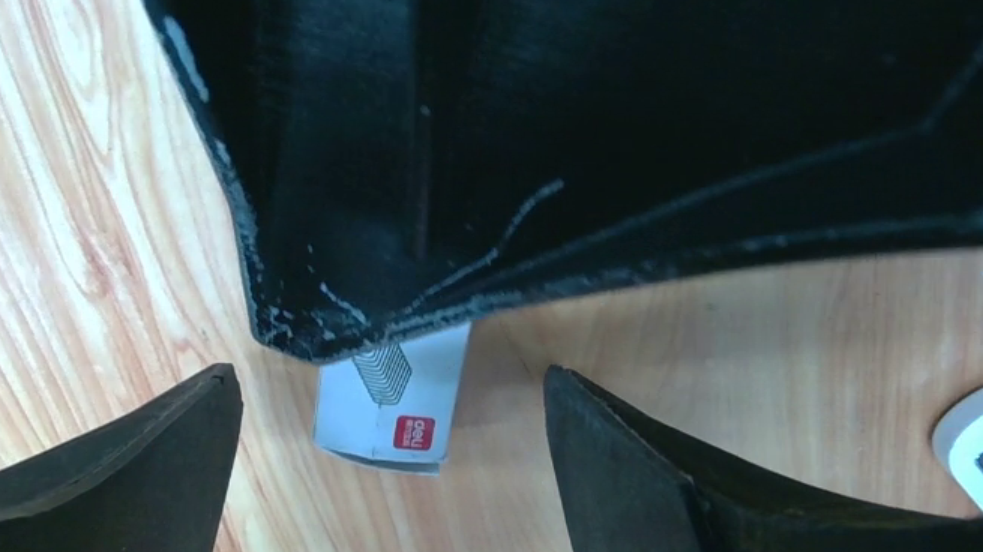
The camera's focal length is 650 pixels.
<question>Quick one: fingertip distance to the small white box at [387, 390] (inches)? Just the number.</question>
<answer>0.5</answer>
